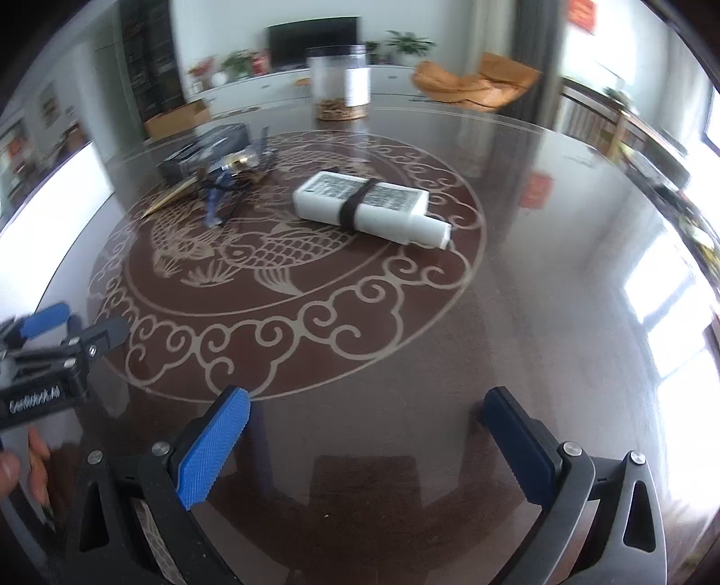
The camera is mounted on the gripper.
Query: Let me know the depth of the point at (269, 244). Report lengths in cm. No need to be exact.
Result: 18 centimeters
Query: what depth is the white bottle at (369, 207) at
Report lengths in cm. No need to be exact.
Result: 17 centimeters
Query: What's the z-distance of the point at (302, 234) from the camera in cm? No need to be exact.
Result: 18 centimeters
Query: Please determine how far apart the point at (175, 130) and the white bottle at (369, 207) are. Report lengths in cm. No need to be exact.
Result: 302 centimeters
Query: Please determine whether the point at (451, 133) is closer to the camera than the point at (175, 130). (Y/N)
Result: Y
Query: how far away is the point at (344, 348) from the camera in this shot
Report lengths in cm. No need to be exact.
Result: 13 centimeters
